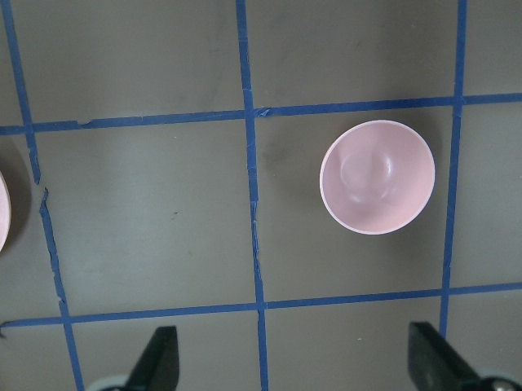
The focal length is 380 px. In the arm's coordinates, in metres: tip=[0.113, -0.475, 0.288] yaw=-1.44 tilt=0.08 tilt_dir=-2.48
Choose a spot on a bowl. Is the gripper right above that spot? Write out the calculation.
Bowl: at (377, 176)
Where the gripper would land: (264, 203)
Gap right in the image ≈ 0.130 m
Gap up in the image ≈ 0.030 m
Image right, in the arm's axes = (cos(yaw), sin(yaw)) = (cos(-1.44), sin(-1.44)) = (0.130, -0.991)
Image up, in the arm's axes = (-sin(yaw), cos(yaw)) = (0.991, 0.130)
Move = gap right × image right + gap up × image up = 0.130 × (0.130, -0.991) + 0.030 × (0.991, 0.130) = (0.047, -0.125) m
New position = tip + move = (0.113, -0.475) + (0.047, -0.125) = (0.160, -0.600) m
Distance to move = √(0.047² + (-0.125)²) = 0.134 m
Lined up (within 0.02 m)? 0.134 ≥ 0.02, so no
